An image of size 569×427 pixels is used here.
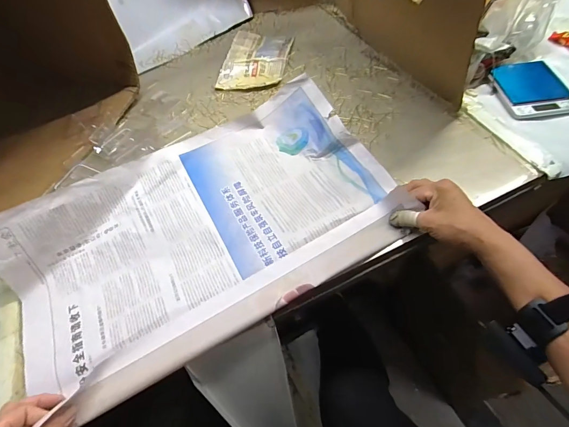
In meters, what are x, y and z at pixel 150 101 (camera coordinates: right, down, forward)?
(-0.282, -0.236, 0.705)

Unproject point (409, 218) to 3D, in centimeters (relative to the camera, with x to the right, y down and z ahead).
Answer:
(16.5, 0.6, 43.3)

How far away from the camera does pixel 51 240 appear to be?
478 millimetres

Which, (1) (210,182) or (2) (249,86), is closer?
(1) (210,182)

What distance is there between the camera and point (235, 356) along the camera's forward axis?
1.370 ft

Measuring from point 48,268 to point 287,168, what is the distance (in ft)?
1.254

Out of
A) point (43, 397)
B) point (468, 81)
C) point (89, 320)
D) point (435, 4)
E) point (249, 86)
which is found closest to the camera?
point (43, 397)

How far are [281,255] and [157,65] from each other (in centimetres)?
62.1

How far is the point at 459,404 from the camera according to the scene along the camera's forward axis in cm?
98.8

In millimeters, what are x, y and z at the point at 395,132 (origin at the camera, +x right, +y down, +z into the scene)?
(192, -141, 569)

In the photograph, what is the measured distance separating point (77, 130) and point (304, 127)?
1.432ft

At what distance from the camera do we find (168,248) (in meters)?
0.487

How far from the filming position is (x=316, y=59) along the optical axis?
0.716 metres

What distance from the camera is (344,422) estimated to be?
516 millimetres

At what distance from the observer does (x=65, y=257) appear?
1.614 feet

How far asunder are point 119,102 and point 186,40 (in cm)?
26.0

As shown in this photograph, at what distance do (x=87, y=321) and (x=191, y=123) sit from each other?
0.387m

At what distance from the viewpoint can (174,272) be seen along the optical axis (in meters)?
0.463

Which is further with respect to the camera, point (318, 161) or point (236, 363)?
point (318, 161)

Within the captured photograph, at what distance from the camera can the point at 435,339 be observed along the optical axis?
3.454 ft

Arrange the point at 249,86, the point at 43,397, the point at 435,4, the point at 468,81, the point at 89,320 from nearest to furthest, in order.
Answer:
the point at 43,397
the point at 89,320
the point at 435,4
the point at 468,81
the point at 249,86

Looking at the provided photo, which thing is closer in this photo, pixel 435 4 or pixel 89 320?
pixel 89 320

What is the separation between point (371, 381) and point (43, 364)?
449 mm
